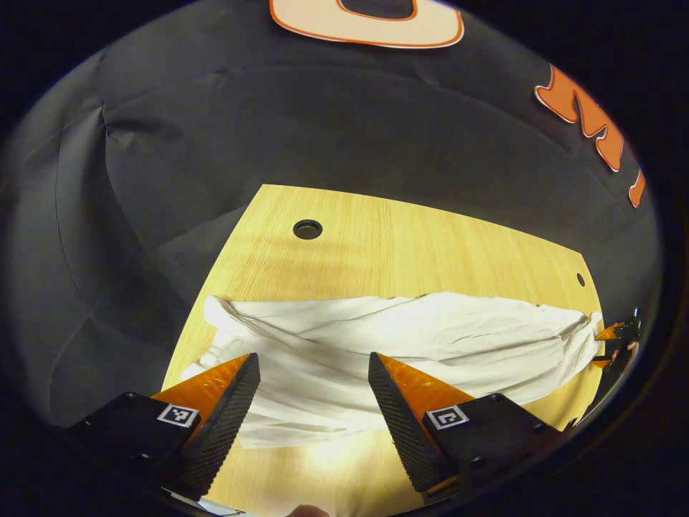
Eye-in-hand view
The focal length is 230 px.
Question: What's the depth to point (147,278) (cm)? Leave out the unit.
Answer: 42.1

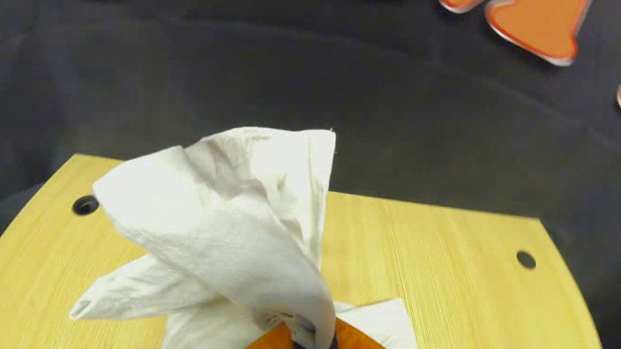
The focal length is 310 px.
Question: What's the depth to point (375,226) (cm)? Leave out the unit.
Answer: 49.3

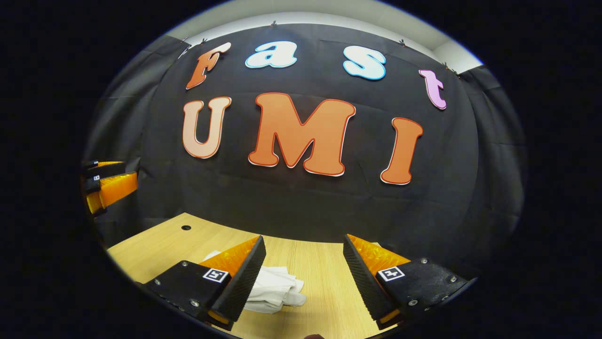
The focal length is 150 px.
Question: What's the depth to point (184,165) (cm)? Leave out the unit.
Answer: 68.5

